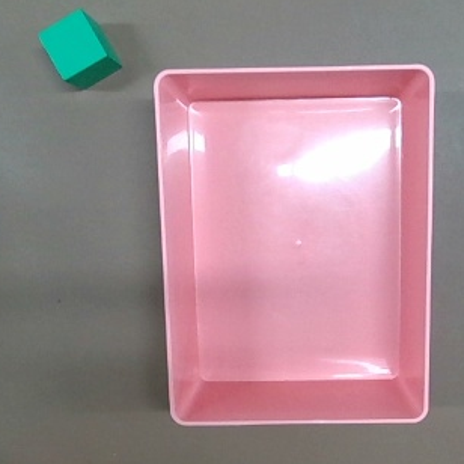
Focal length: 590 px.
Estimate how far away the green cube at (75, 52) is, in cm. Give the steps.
True size ~ 5.5 cm
Edges: (54, 65), (104, 35)
Apparent size = sqrt((104 - 54)**2 + (65 - 35)**2) = 58 px
Distance from the camera = focal length * true size / apparent size = 590 * 5.5 / 58 = 55.9 cm
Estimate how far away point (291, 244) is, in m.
0.615
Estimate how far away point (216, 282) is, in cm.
62.4
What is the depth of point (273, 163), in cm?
60.1
